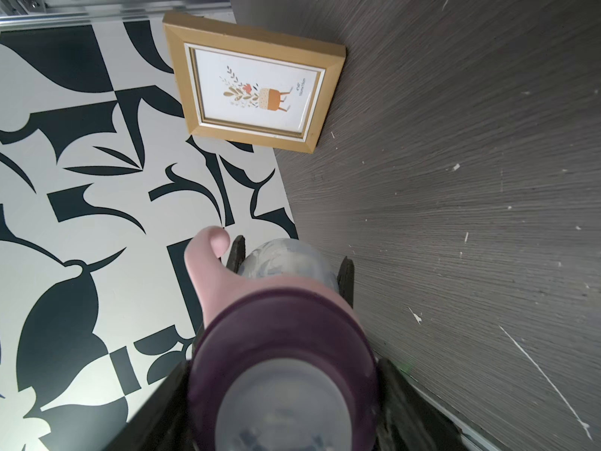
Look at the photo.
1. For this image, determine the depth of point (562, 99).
15.4 centimetres
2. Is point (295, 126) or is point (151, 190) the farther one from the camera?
point (151, 190)
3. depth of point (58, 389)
47.3 centimetres
